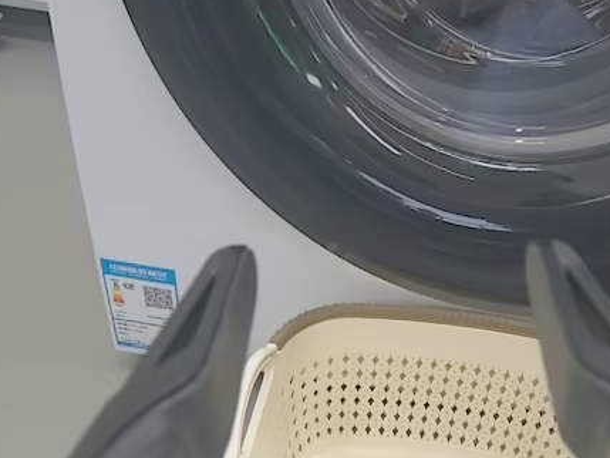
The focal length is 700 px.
is the spot at pixel <512, 334> further away than 0.2m from cam
yes
How much further away from here is the spot at pixel <39, 310> than the spot at pixel <430, 414>?
0.089m
camera to the spot at pixel <405, 206> distance pls
0.423m
In the actual world, the spot at pixel <420, 248> is how far from the spot at pixel <430, 414>?
0.184m
Give an estimate of the distance between the spot at pixel <405, 206> and the spot at pixel <512, 334>.
0.139m
If you stretched a string from the spot at pixel <39, 310> straight to the spot at pixel <508, 171>, how long would it be?
0.423m
